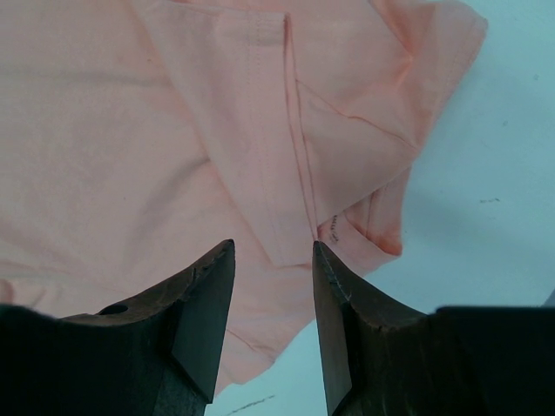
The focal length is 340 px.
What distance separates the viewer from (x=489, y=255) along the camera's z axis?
0.30m

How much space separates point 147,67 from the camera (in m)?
0.22

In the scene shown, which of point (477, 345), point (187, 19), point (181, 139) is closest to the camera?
point (477, 345)

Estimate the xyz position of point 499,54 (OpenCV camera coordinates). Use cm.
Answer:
(16.6, -11.5, 24.8)

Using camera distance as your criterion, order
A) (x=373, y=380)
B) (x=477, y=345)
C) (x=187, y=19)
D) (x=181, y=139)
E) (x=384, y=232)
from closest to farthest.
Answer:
(x=477, y=345) < (x=373, y=380) < (x=187, y=19) < (x=181, y=139) < (x=384, y=232)

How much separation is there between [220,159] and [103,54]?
0.10 metres

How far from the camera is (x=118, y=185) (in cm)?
24.2

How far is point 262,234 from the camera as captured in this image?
0.849 feet

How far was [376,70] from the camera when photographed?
226 millimetres

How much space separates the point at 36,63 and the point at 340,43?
19.1 centimetres

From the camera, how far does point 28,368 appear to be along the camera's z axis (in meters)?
0.04

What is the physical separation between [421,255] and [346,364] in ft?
0.83

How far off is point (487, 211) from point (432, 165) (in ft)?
0.23

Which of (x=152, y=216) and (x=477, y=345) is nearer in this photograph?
(x=477, y=345)

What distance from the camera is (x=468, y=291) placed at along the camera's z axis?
0.31 m

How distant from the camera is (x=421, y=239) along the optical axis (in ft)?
0.95

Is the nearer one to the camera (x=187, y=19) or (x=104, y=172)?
(x=187, y=19)

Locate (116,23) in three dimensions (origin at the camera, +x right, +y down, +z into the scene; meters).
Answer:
(-0.099, -0.113, 0.209)

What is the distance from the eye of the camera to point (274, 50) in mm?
217

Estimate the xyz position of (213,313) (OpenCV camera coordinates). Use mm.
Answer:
(-20, 33, 108)

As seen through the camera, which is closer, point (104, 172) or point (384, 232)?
point (104, 172)

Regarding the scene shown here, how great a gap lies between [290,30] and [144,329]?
0.687ft

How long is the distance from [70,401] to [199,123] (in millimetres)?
198
